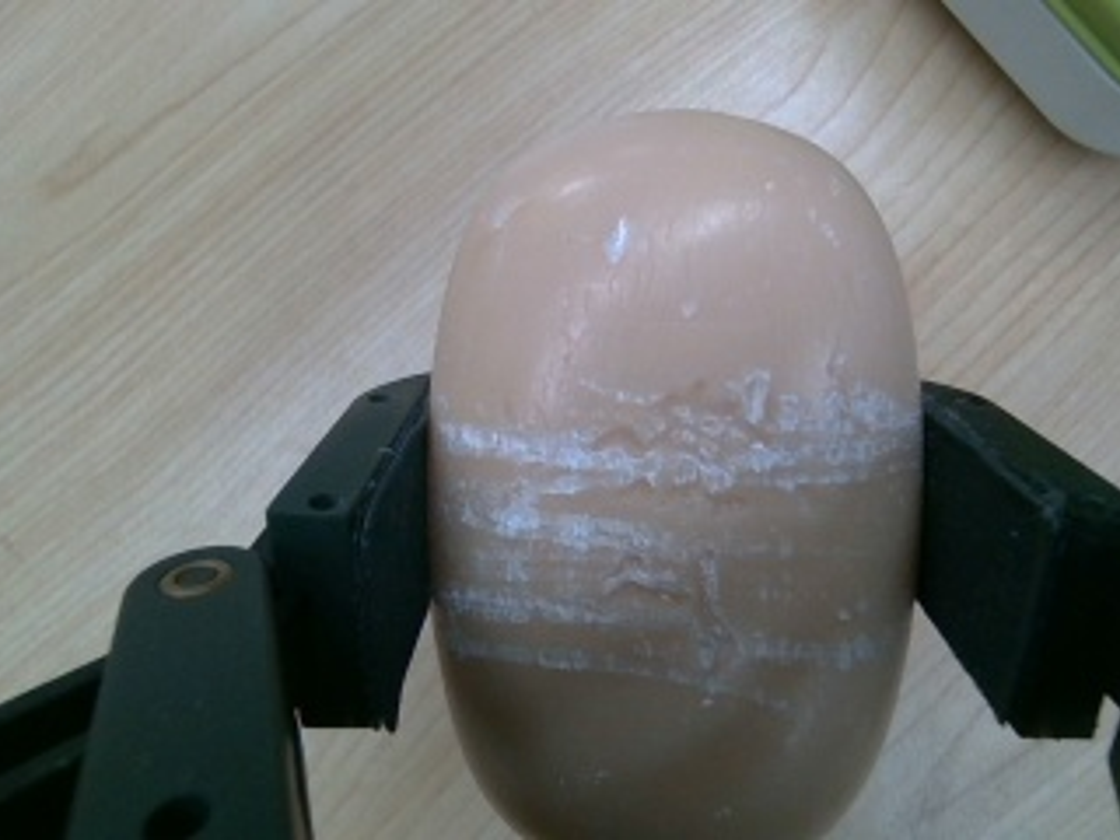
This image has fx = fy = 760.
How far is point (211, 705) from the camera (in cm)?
5.3
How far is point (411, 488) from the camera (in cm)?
7.5
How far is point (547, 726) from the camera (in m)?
0.073
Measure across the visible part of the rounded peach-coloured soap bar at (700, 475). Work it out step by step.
True size ≈ 4.8 cm
Edge pixels: (432, 475), (918, 475)
Size in pixels = 918 − 432 = 486 px
